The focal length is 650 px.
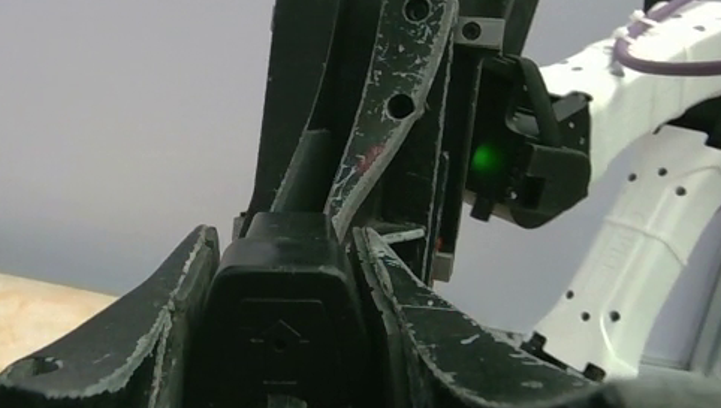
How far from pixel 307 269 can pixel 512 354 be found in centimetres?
3.1

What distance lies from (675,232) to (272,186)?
1.286ft

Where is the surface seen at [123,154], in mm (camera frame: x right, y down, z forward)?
(-298, -61, 782)

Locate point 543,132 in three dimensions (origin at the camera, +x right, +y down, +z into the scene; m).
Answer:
(0.085, -0.034, 0.315)

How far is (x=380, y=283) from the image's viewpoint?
0.365 ft

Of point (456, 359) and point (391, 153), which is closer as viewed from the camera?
point (456, 359)

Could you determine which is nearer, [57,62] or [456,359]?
[456,359]

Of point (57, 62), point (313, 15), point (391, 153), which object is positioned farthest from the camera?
point (57, 62)

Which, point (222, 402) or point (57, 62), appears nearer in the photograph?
point (222, 402)

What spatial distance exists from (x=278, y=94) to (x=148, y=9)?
1.995 feet

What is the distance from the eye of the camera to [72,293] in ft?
2.390

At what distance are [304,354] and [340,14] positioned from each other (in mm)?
129

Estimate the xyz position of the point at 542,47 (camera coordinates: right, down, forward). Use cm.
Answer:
(19.3, -16.9, 70.9)

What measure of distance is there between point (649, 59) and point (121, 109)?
0.595 m

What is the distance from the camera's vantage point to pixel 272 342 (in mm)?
95

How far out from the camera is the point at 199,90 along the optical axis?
747mm

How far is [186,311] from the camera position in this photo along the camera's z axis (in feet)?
0.326

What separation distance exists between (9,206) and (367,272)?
842 mm

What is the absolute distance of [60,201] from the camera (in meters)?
0.809

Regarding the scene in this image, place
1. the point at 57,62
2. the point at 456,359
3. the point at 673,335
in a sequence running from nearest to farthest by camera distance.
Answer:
the point at 456,359 < the point at 57,62 < the point at 673,335

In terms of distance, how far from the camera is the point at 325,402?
0.095 metres

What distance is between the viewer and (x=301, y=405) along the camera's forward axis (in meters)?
0.095

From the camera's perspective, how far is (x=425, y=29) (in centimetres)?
18.8
